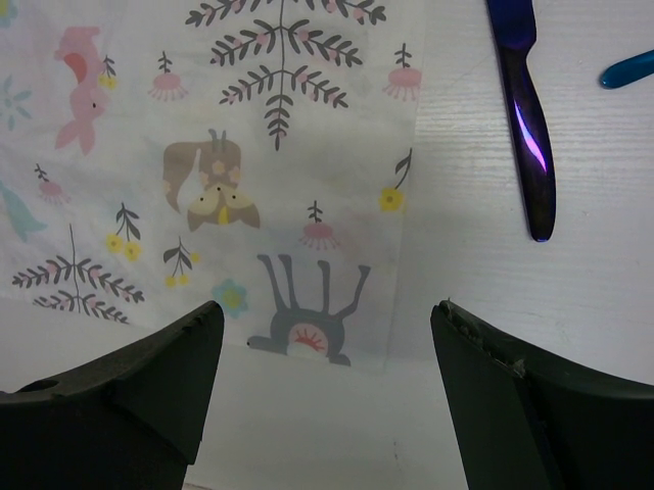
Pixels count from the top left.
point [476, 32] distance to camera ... 7.9 inches
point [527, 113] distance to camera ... 7.9 inches
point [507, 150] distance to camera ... 8.3 inches
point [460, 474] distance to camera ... 10.2 inches
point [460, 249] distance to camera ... 8.9 inches
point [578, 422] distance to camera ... 2.4 inches
